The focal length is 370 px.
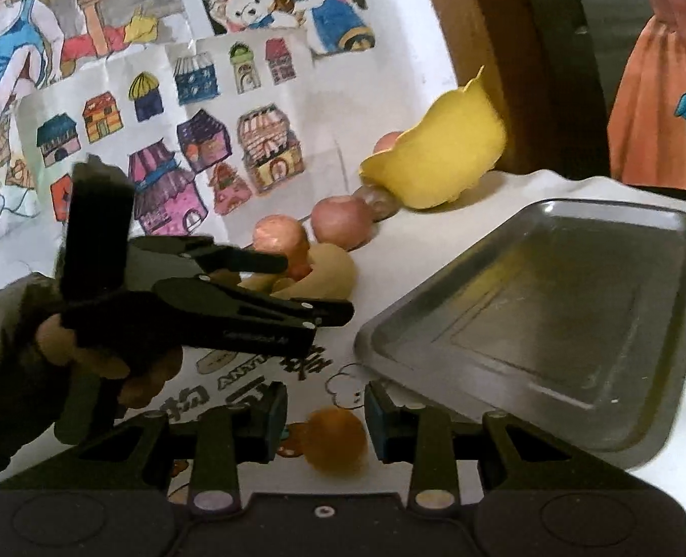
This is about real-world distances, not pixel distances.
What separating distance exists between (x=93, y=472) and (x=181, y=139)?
38.4cm

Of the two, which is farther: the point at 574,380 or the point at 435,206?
the point at 435,206

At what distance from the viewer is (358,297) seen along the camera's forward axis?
325mm

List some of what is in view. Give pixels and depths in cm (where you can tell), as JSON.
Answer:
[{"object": "flat rectangular metal tray", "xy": [548, 326], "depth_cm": 21.7}, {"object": "small round orange fruit", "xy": [336, 440]}]

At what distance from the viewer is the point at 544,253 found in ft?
0.974

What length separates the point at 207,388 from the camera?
263mm

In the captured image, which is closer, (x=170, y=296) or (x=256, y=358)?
(x=170, y=296)

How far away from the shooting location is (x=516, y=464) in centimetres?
6.2

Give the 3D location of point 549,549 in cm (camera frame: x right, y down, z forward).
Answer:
(3.1, 3.9, 3.8)

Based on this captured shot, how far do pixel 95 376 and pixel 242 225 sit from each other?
27.3cm

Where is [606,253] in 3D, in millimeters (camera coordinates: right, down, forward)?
(223, -24, 263)

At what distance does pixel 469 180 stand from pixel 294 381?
295 mm

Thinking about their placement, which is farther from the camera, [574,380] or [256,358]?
[256,358]

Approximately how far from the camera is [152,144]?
348 millimetres

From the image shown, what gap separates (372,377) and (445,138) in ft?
0.874

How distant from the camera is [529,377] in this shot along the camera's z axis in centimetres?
18.7

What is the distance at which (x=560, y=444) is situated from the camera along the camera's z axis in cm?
6.9

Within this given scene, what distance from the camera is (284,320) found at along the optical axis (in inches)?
7.59
